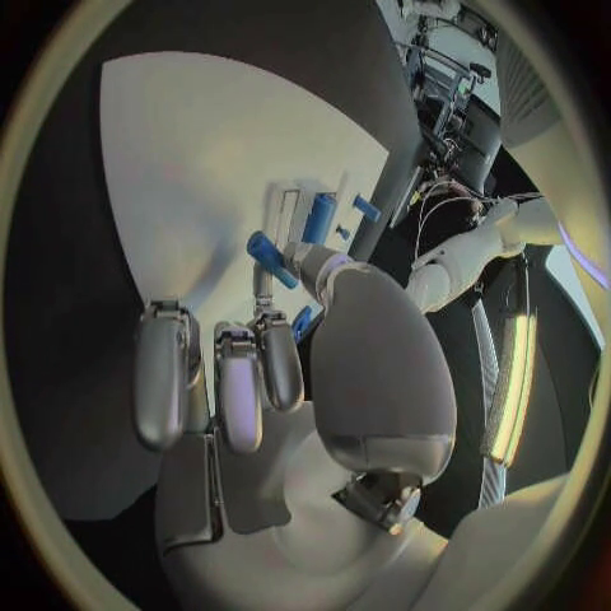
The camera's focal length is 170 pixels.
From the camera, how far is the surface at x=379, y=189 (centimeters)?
roughly 32.9 centimeters

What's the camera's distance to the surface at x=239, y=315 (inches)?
roughly 7.5 inches

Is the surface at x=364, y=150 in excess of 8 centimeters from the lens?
yes

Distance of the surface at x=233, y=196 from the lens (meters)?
roughly 0.108 meters

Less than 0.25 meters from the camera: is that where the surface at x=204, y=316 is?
yes

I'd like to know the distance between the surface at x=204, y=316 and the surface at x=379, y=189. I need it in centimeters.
roughly 39.3 centimeters

